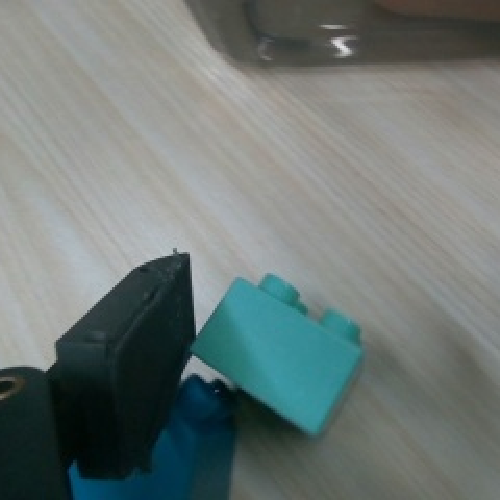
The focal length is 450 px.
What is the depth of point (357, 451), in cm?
11.4
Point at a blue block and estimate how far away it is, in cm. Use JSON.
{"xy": [192, 459], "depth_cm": 8.5}
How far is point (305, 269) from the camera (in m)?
0.131
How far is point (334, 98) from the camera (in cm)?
15.0
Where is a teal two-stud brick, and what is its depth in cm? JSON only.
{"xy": [309, 371], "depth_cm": 7.0}
